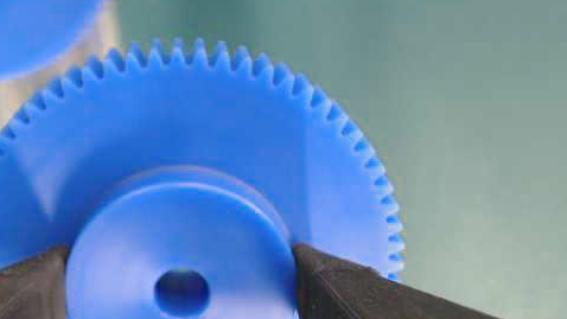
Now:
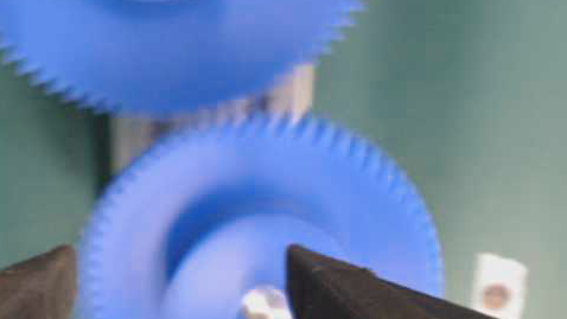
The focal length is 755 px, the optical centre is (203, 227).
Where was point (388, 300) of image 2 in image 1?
on the gripper
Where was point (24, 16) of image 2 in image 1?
out of view
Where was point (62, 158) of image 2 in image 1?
out of view
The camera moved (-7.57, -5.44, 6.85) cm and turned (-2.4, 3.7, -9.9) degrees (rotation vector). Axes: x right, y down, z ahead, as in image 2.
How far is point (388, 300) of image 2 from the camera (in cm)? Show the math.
In image 1: it moves with the camera, so can't triangulate
Estimated depth ≈ 11.7 cm
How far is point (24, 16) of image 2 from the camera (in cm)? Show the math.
In image 1: out of view, so can't triangulate
Estimated depth ≈ 21.3 cm
